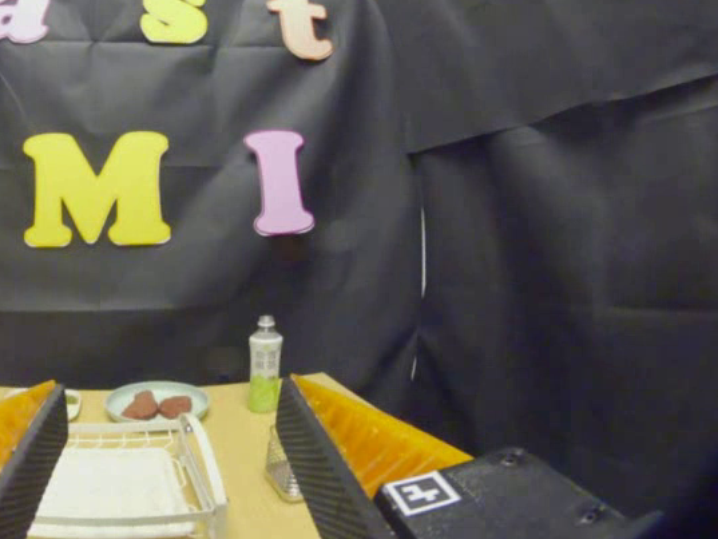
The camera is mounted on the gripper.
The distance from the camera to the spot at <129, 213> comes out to 33.7 inches.
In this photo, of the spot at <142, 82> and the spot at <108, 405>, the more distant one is the spot at <142, 82>.
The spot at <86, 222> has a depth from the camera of 31.7 inches.
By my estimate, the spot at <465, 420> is 42.3 inches from the camera.
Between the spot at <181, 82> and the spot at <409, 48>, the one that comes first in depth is the spot at <181, 82>.
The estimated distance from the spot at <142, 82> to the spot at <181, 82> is 3.9 inches.
